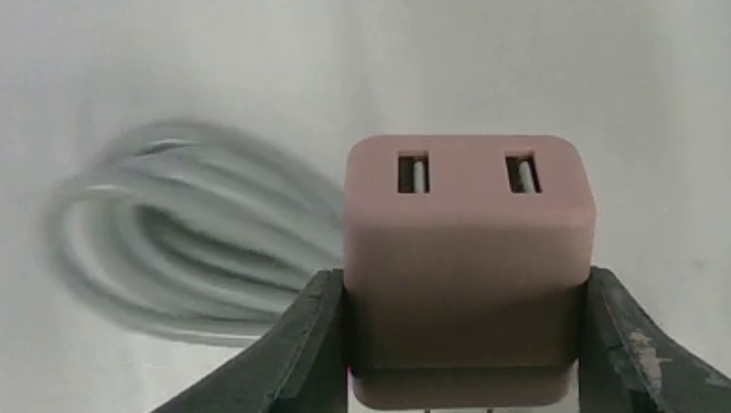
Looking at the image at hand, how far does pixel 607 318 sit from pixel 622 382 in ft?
0.060

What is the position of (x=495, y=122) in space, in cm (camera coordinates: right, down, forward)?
(4.0, -2.5, 24.4)

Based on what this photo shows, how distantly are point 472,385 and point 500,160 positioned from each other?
0.039 m

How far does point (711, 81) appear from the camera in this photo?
0.805 ft

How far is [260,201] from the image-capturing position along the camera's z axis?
24.2 cm

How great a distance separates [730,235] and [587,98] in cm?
6.4

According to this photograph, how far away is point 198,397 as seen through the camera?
0.310 feet

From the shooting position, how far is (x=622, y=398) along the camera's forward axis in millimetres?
98

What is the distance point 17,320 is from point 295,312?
0.147 metres

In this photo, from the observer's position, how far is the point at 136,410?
243 mm

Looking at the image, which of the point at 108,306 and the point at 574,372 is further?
the point at 108,306

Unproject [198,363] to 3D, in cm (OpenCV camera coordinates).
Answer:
(-4.7, 4.5, 24.3)

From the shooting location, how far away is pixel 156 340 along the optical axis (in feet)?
0.796

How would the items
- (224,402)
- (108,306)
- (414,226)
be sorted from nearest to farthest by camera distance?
(224,402) → (414,226) → (108,306)

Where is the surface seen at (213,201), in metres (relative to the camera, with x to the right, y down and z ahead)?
(-0.043, -0.001, 0.242)

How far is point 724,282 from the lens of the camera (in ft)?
0.807

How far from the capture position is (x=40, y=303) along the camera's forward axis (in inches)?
9.52

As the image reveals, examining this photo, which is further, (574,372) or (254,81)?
(254,81)

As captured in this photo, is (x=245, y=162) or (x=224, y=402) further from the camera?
(x=245, y=162)

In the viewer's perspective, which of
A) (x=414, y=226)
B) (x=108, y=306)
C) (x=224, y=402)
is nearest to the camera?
(x=224, y=402)

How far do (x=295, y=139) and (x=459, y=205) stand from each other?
0.127 metres

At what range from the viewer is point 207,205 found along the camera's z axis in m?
0.241

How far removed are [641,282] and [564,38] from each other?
0.080m
